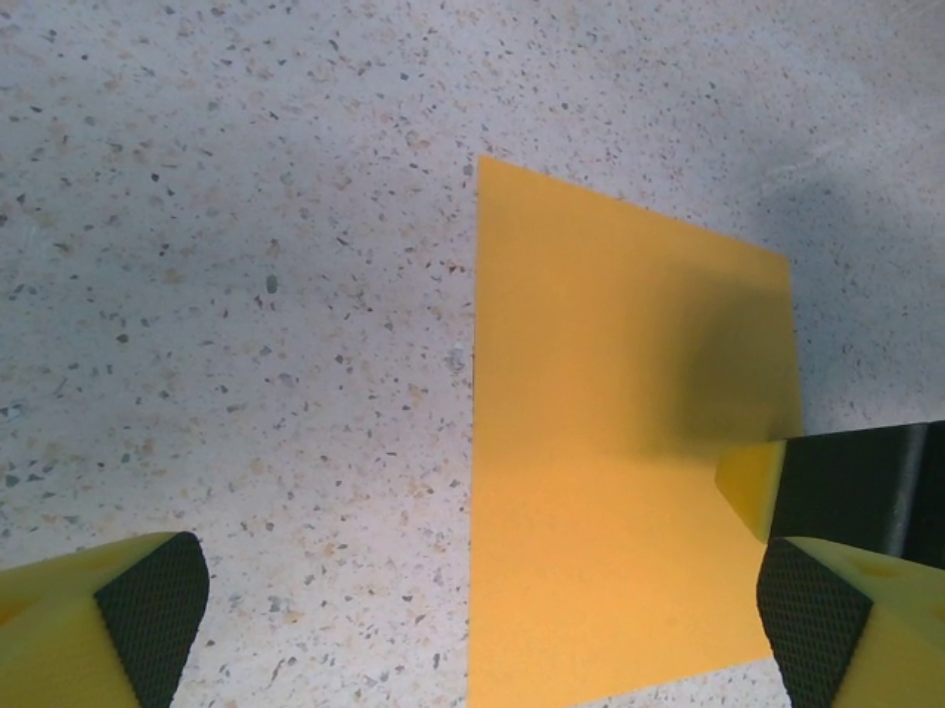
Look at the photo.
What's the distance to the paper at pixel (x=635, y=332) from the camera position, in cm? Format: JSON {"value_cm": 24.2}
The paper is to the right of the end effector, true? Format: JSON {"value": true}
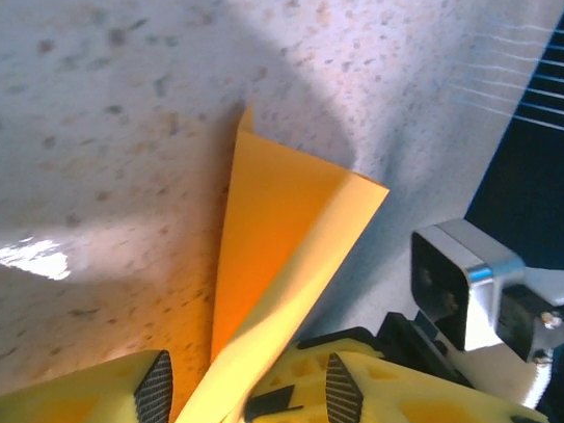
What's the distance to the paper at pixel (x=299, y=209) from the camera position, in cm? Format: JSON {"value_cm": 9.2}
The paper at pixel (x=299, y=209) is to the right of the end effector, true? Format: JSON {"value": true}
